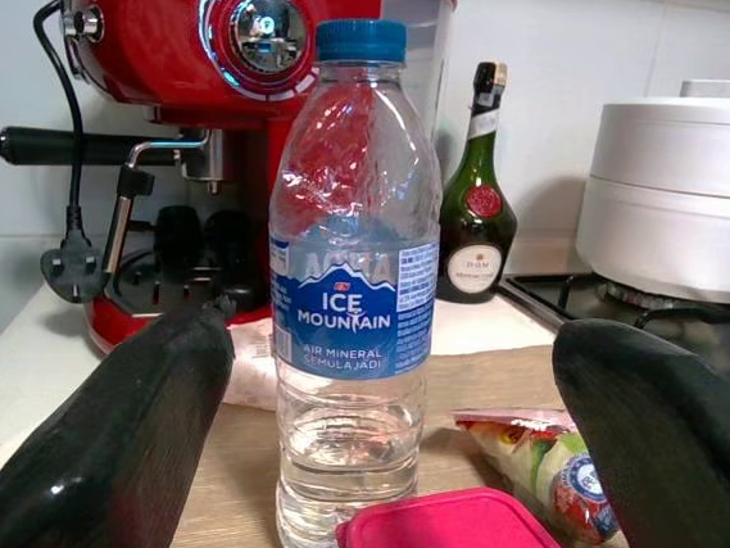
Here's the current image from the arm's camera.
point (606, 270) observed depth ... 51 cm
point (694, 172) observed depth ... 44 cm
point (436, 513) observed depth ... 17 cm
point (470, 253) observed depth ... 52 cm
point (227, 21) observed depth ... 30 cm
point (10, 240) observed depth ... 50 cm
